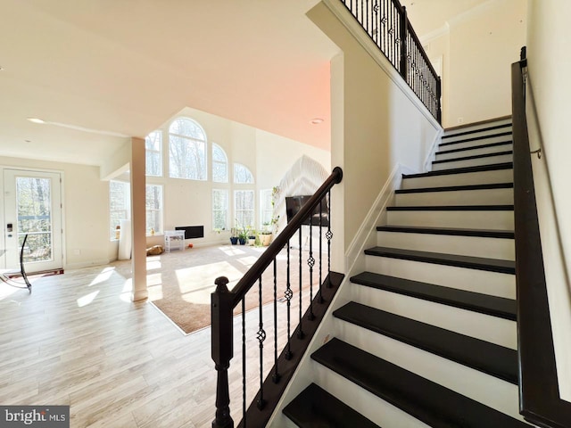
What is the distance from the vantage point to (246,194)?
32.6 ft

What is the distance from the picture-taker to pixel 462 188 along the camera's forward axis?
6.85ft

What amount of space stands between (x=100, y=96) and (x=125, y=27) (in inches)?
47.0

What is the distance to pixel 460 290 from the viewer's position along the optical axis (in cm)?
148

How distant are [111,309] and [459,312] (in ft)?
13.3

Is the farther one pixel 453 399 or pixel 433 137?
pixel 433 137

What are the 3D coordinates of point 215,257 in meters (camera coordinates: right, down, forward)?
(-2.05, 1.27, 6.92)

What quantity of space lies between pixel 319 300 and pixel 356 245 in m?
0.53

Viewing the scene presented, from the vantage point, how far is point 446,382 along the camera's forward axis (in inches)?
46.2

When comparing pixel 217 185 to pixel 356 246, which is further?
pixel 217 185

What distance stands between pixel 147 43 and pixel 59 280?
5.28 metres

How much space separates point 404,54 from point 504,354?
124 inches

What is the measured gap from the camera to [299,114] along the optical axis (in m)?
2.82

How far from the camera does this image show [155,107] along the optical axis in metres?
2.57

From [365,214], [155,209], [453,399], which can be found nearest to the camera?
[453,399]

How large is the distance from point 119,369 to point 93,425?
22.4 inches

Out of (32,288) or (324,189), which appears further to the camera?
(32,288)

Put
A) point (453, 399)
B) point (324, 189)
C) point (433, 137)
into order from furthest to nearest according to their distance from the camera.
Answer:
point (433, 137)
point (324, 189)
point (453, 399)

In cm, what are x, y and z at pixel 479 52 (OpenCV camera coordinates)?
(384, -320, 468)

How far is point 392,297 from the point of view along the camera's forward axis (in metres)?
1.57

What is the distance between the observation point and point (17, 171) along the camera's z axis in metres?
4.97

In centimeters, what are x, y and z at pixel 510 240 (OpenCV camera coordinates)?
(141, 17, 148)

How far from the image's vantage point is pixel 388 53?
266cm
